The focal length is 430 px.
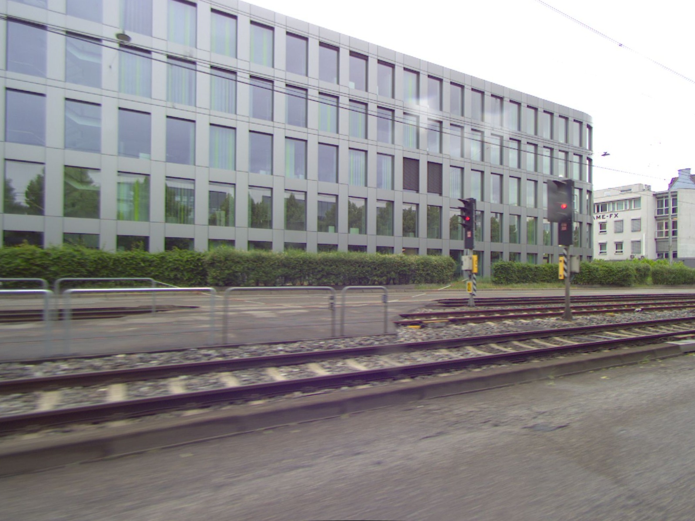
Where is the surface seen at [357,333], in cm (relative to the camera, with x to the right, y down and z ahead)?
(19, 131, 798)

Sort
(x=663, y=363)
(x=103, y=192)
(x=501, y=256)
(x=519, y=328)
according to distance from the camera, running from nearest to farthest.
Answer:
1. (x=663, y=363)
2. (x=519, y=328)
3. (x=103, y=192)
4. (x=501, y=256)

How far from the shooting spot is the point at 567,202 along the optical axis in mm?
11441

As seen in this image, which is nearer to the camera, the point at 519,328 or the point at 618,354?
the point at 618,354

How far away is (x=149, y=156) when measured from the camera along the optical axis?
1002 inches

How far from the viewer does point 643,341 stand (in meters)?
7.16

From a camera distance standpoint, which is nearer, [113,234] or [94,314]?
[94,314]

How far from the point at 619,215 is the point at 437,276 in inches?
1902

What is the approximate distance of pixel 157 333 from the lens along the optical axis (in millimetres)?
7091

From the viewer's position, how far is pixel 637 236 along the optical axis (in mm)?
60499

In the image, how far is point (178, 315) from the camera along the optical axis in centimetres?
977

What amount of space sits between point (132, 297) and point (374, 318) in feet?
33.5

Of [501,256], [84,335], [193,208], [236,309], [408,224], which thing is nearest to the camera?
[84,335]

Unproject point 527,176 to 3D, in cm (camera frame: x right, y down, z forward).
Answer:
(1803, -808, 4234)

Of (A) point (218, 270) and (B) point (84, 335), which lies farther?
(A) point (218, 270)

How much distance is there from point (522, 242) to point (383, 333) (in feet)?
122

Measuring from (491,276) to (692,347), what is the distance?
2509cm

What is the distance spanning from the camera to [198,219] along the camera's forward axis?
26.8 meters

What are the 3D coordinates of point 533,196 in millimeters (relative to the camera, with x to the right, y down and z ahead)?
(18680, -6175, 42626)

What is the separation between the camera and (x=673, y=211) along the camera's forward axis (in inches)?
2296

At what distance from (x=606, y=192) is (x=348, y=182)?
5131cm

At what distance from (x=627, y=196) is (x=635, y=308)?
58.3 metres

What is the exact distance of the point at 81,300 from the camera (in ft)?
46.6
